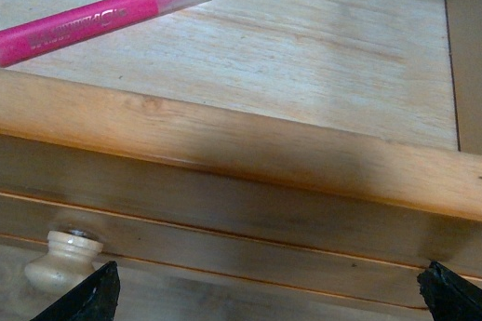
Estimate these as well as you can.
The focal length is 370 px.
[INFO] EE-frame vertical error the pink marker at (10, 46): up 41 mm
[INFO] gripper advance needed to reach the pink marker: 106 mm
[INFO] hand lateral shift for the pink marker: left 114 mm
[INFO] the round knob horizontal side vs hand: left
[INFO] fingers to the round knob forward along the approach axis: 8 mm
